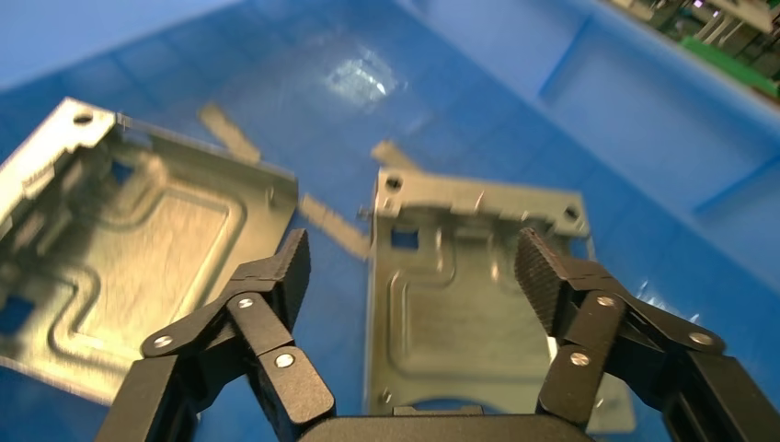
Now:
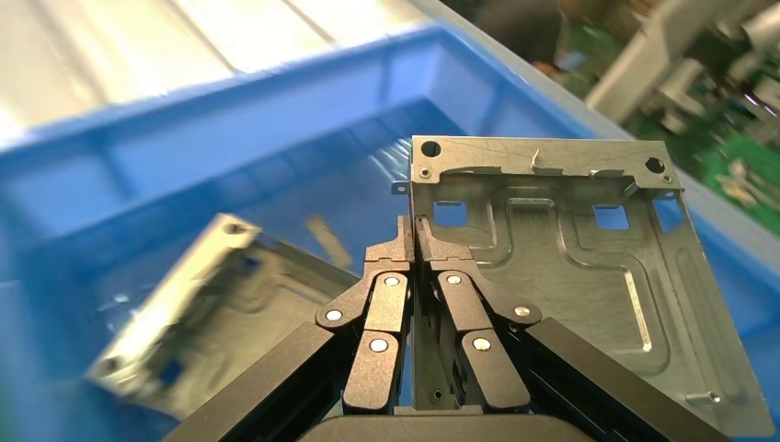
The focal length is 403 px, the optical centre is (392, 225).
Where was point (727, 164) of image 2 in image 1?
hidden
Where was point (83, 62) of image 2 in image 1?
out of view
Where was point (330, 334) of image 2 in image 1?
on the gripper
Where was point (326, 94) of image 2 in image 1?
out of view
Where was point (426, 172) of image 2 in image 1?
moved
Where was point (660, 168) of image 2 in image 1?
moved
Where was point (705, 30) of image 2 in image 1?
out of view
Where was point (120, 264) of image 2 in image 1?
out of view
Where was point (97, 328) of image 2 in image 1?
out of view
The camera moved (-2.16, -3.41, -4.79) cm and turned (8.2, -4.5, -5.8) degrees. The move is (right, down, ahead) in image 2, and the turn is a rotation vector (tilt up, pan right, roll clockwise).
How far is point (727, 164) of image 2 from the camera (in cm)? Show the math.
Match in image 1: hidden, so can't triangulate
Depth ≈ 129.3 cm
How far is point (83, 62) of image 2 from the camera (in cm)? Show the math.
Match in image 1: out of view, so can't triangulate
Depth ≈ 33.4 cm
